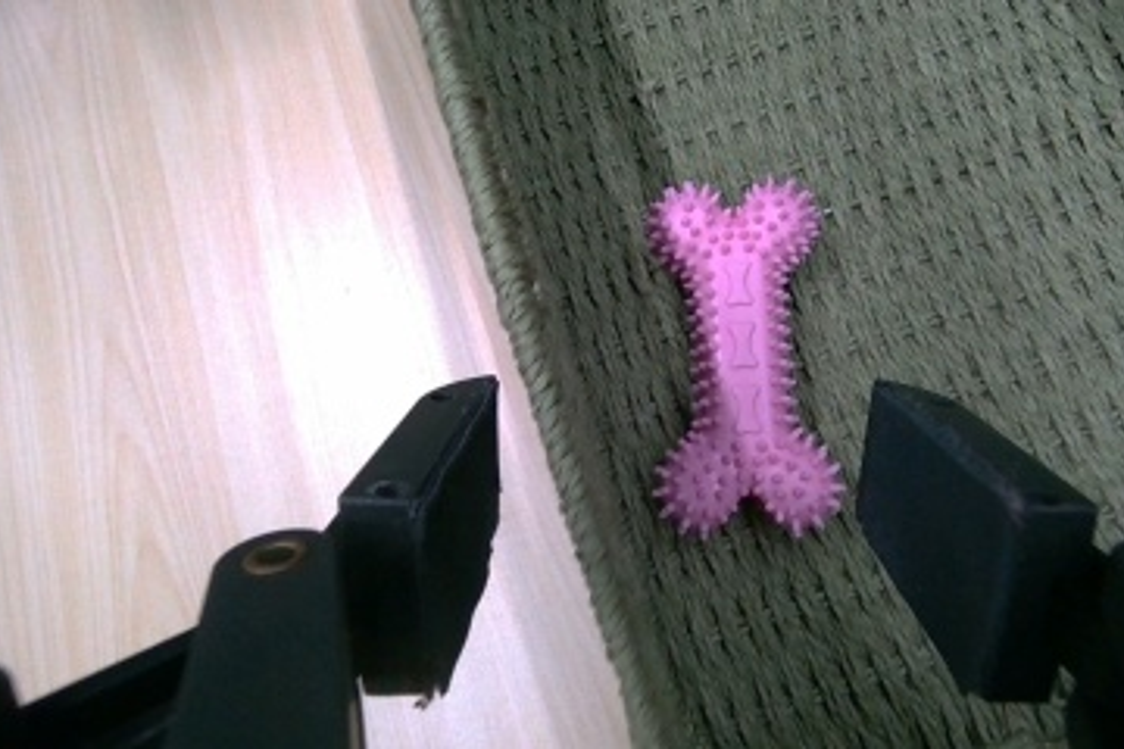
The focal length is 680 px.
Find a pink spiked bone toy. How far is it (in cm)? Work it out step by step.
Pixel: (732, 251)
Endpoints: (743, 198), (750, 495)
Apparent size = √((750 − 743)² + (495 − 198)²) = 297 px
Actual size ≈ 9.7 cm
Depth = focal length × actual size / apparent size = 680 × 9.7 / 297 = 22.2 cm
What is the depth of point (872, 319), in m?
0.24
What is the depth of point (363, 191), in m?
0.28
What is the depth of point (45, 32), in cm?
31.0
